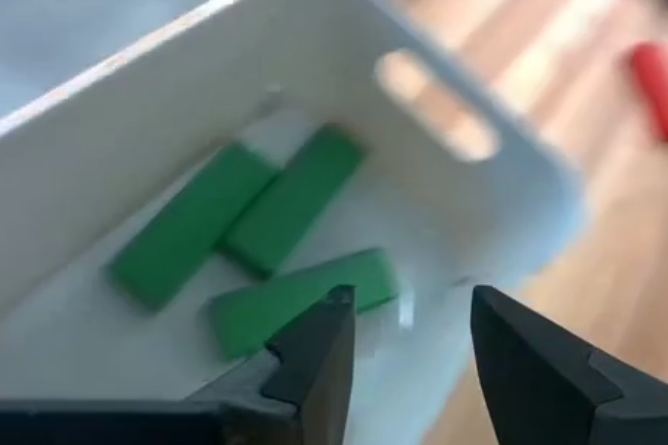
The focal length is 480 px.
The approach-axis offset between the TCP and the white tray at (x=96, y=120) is 4.5 cm.
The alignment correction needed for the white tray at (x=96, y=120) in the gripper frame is 9.3 cm left and 3.7 cm up.
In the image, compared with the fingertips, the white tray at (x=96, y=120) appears higher.
